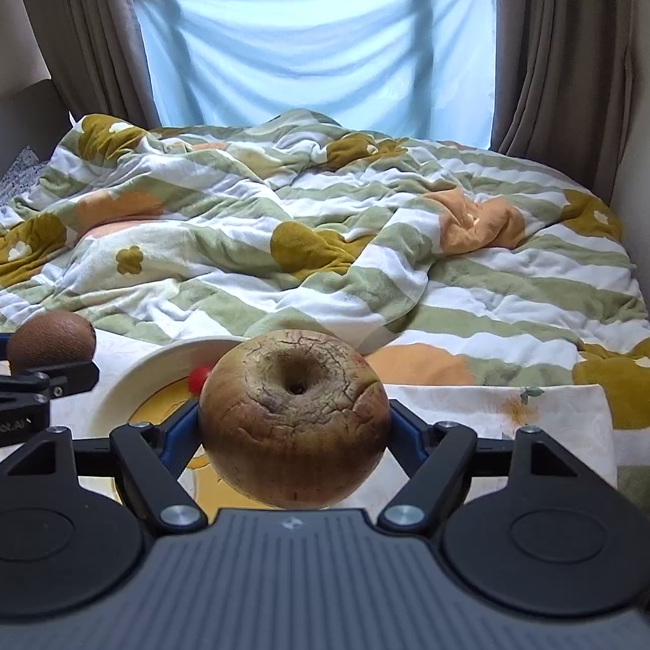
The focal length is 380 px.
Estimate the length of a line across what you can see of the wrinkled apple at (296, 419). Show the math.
True span ≈ 5.9 cm
Edges: (198, 419), (390, 419)
Span in pixels = 390 − 198 = 192 px
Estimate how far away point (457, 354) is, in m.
0.48
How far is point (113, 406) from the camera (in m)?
0.28
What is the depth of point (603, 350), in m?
0.46
